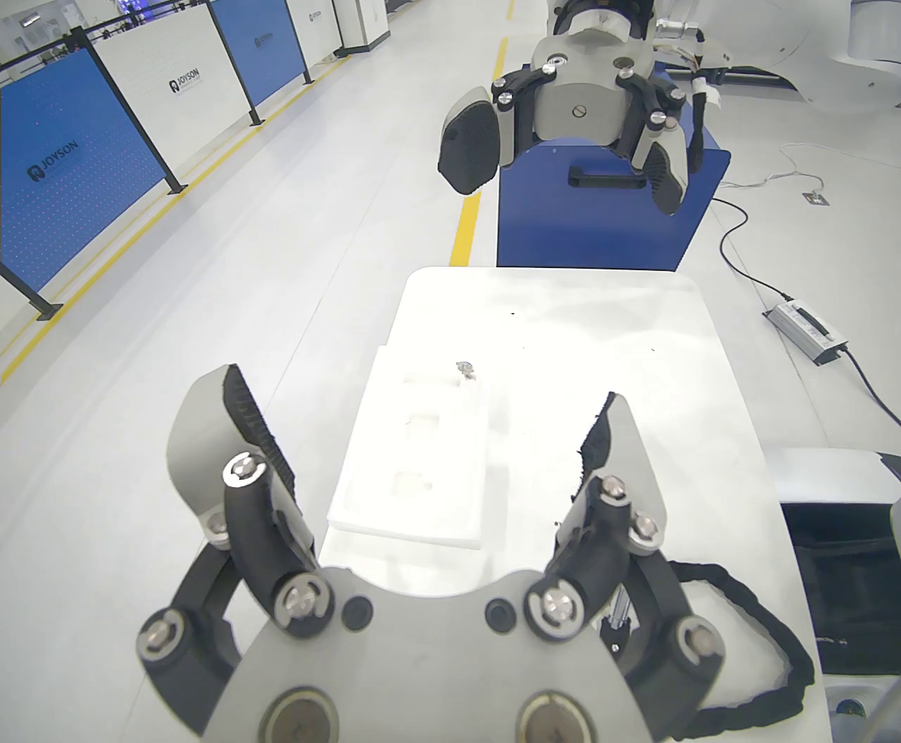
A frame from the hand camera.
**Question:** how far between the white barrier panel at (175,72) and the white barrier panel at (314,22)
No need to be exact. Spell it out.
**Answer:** One hundred eight inches.

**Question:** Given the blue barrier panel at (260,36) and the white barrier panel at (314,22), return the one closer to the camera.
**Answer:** The blue barrier panel.

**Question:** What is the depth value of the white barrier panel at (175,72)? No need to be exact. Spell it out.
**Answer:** Ninety-eight inches.

